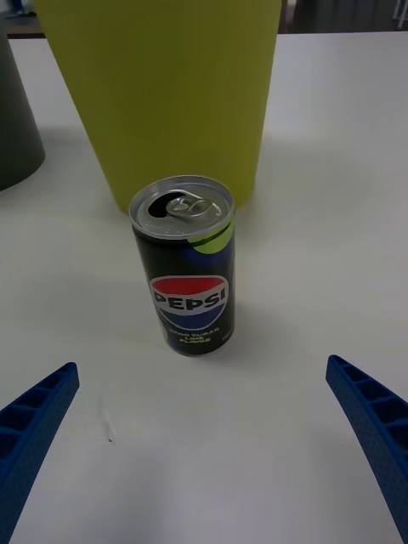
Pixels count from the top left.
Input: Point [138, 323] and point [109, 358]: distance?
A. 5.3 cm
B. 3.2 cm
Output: B. 3.2 cm
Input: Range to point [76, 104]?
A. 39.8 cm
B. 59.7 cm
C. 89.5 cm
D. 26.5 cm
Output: D. 26.5 cm
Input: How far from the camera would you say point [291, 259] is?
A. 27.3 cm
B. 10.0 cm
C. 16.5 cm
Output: A. 27.3 cm
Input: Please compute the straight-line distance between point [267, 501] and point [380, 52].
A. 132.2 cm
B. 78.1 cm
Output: B. 78.1 cm
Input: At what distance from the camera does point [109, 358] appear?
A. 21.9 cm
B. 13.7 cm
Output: A. 21.9 cm
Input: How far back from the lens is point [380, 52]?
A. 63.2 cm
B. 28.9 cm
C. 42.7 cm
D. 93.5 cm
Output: A. 63.2 cm
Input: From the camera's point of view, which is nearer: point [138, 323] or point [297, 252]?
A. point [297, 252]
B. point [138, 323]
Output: B. point [138, 323]
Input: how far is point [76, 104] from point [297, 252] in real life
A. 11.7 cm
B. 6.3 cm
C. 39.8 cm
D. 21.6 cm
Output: D. 21.6 cm
